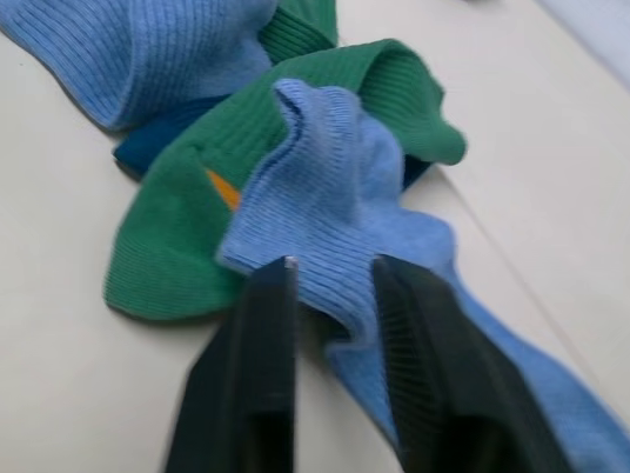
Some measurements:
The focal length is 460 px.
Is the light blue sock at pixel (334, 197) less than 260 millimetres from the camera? Yes.
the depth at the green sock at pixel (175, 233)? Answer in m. 0.131 metres.
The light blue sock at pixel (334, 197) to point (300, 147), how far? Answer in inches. 0.9 inches.
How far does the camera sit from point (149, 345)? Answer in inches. 5.1 inches.
